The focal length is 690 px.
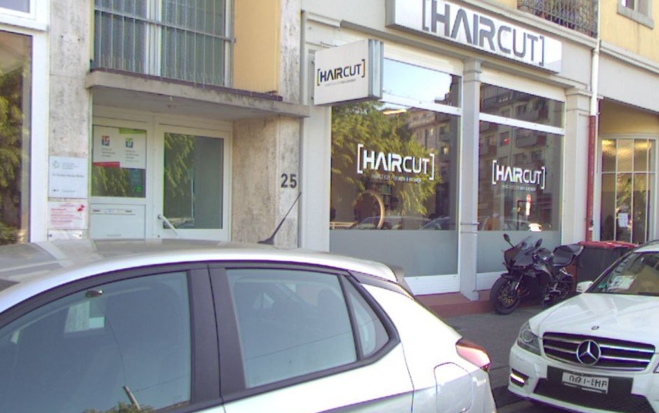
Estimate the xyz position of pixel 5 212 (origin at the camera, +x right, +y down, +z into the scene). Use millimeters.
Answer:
(-3333, 59, 7024)

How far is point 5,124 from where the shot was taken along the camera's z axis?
279 inches

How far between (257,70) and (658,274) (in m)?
4.71

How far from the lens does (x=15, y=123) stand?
6.82 m

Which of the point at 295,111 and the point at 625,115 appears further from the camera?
the point at 625,115

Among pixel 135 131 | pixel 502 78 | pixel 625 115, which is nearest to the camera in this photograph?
pixel 135 131

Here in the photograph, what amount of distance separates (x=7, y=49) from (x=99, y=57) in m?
1.20

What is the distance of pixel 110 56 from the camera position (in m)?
7.26

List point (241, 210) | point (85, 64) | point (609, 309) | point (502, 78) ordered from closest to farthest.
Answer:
1. point (609, 309)
2. point (85, 64)
3. point (241, 210)
4. point (502, 78)

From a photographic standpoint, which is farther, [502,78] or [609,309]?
[502,78]

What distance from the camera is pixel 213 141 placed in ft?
28.4

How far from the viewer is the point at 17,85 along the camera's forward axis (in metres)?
6.74

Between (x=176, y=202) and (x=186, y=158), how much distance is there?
59 centimetres

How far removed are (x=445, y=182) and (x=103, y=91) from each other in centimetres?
534

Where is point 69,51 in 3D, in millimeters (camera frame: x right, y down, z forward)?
(-2304, -1315, 6094)

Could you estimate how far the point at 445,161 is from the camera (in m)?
10.3

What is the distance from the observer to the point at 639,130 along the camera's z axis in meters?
15.5

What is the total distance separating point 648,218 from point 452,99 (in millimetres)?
9053

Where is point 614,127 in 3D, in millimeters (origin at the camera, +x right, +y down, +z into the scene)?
(6343, -1682, 15631)

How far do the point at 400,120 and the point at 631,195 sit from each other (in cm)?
635

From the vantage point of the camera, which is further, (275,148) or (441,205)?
(441,205)

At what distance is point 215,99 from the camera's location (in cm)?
710

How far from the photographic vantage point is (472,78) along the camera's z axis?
10.2 m
